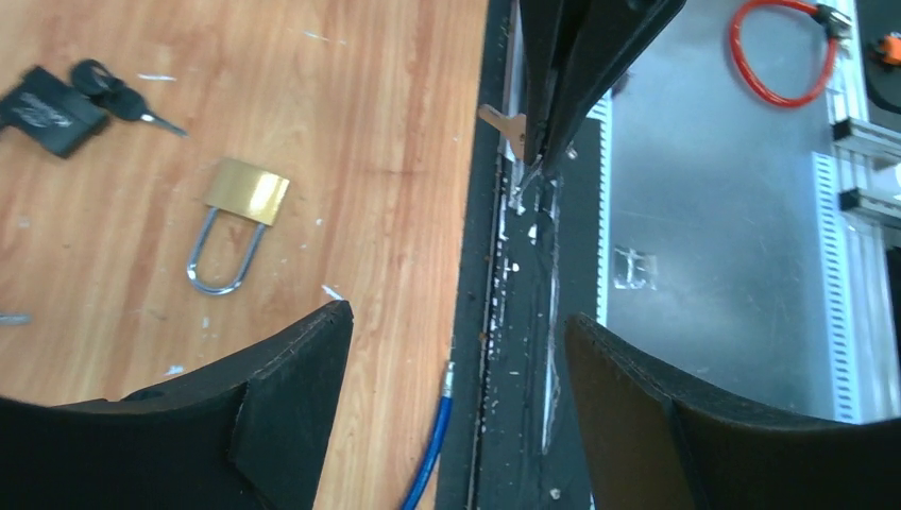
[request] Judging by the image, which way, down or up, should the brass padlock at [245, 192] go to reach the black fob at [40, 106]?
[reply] up
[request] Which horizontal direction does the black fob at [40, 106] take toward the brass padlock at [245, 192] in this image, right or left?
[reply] right
